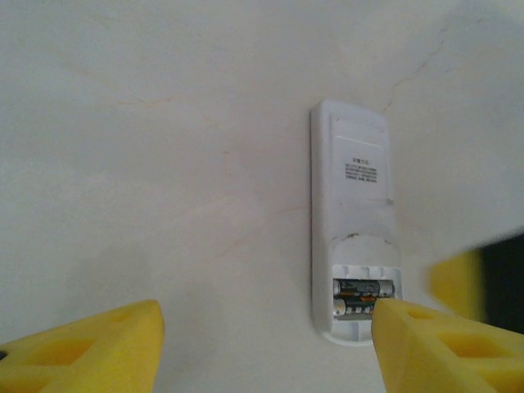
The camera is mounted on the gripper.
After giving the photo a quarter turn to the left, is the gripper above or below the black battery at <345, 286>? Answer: below
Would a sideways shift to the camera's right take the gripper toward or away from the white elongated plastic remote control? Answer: toward
